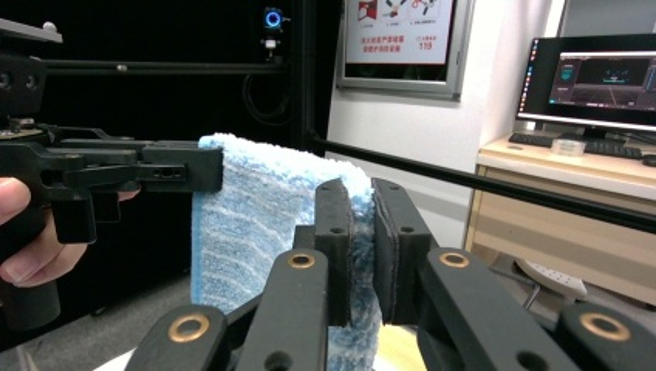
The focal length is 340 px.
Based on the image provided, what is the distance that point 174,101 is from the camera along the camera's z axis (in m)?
1.256

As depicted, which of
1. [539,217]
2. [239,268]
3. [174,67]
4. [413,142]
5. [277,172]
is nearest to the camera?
[277,172]

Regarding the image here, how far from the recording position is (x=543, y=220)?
1.249 m

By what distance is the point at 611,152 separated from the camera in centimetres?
123.1

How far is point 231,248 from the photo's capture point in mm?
188

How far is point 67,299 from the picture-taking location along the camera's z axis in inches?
49.99

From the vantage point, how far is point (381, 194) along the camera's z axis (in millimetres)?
103

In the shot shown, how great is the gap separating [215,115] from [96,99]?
1.411 ft

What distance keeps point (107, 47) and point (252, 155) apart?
1.150 metres

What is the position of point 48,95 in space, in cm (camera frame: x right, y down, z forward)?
(-81.9, -26.5, 98.1)

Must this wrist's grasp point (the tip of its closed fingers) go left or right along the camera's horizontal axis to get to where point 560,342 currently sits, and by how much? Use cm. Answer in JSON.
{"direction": "right", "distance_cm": 3.0}

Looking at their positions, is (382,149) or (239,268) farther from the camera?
(382,149)

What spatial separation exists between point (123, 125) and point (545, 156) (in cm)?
149.7

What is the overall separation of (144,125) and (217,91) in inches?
12.41

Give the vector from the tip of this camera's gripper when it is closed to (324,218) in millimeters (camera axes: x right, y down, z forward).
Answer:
(-10, 2, -28)

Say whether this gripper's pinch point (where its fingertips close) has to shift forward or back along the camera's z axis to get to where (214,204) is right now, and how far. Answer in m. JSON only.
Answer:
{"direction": "forward", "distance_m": 0.076}

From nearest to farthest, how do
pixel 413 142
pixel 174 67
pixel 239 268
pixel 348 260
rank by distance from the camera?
pixel 348 260
pixel 239 268
pixel 174 67
pixel 413 142

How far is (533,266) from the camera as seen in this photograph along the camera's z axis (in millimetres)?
1650

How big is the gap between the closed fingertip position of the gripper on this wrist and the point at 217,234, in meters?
0.109

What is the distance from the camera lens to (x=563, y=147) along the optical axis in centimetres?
121.6

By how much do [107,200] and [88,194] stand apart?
0.160 ft

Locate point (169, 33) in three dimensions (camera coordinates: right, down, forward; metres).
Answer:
(-0.545, -0.525, 1.153)

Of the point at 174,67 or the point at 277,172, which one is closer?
the point at 277,172

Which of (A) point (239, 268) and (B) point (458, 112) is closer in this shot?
(A) point (239, 268)

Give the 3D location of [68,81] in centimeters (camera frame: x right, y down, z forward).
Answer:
(-77.7, -31.3, 100.3)

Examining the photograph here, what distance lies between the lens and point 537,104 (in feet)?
4.903

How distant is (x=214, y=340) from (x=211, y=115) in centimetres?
144.7
